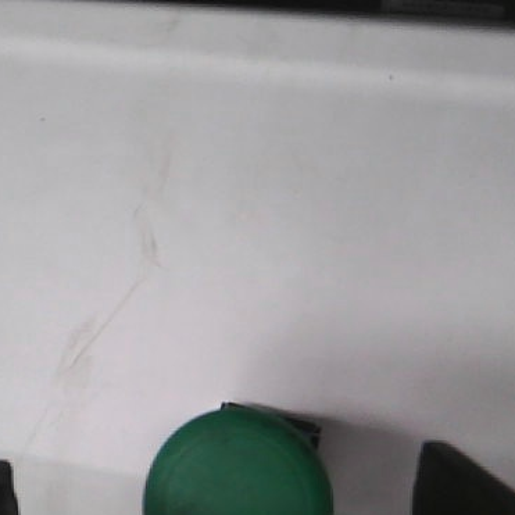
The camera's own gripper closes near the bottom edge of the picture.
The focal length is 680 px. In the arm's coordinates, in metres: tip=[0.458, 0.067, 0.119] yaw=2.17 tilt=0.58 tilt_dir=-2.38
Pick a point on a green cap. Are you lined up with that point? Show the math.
Green cap: pixel (236, 503)
Spot straight below the gripper: (238, 498)
Error right in the picture ≈ -0.001 m
Error up in the picture ≈ -0.001 m
Picture right, in the arm's axes = (cos(yaw), sin(yaw)) = (cos(2.17), sin(2.17)) = (-0.564, 0.826)
Picture up, in the arm's axes = (-sin(yaw), cos(yaw)) = (-0.826, -0.564)
Move = error right × picture right + error up × picture up = -0.001 × (-0.564, 0.826) + (-0.001) × (-0.826, -0.564) = (0.001, 0.000) m
New position = tip + move = (0.458, 0.067) + (0.001, 0.000) = (0.459, 0.067) m
Length of the move = √(0.001² + 0.000²) = 0.001 m
Lined up (within 0.02 m)? 0.001 < 0.02, so yes
